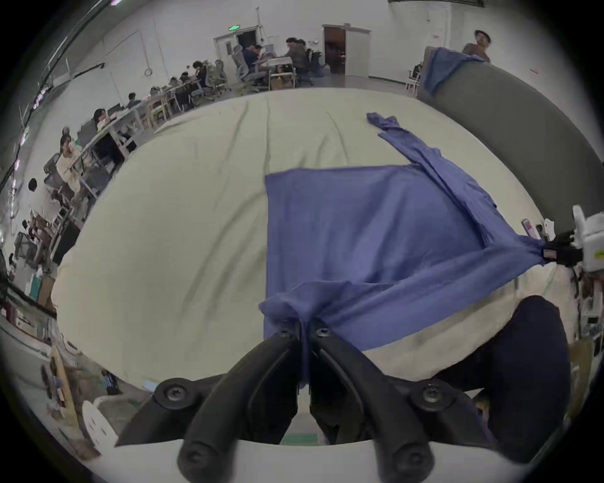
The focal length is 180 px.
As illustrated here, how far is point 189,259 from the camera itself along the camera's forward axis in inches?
10.32

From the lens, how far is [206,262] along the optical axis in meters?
0.258

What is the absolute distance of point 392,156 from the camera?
399 mm

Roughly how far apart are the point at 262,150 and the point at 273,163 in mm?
78

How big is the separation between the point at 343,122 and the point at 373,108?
308 millimetres

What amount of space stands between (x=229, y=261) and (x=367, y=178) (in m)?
0.303

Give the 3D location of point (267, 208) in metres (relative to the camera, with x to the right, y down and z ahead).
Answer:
(-0.060, -0.059, 0.308)

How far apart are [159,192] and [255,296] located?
411 millimetres

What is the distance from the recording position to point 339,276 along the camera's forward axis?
0.231 m

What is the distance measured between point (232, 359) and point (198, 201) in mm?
308

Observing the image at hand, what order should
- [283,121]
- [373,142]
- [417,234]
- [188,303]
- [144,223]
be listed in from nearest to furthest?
[188,303] < [417,234] < [144,223] < [373,142] < [283,121]

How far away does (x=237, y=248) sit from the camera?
0.883 feet

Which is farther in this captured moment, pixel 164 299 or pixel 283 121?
pixel 283 121

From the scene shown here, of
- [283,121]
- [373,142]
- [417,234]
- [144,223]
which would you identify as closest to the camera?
[417,234]

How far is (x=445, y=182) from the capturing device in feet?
1.053

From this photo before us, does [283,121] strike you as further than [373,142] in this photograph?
Yes

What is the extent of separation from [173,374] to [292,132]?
2.038 ft

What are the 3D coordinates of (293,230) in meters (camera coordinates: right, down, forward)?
(-0.013, -0.017, 0.279)

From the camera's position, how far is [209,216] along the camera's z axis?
0.309 metres

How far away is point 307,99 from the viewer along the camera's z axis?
71.0cm

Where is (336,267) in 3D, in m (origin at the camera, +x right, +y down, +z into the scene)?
(0.046, 0.035, 0.239)

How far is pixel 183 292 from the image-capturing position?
23.2 cm

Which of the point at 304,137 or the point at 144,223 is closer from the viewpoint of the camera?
the point at 144,223
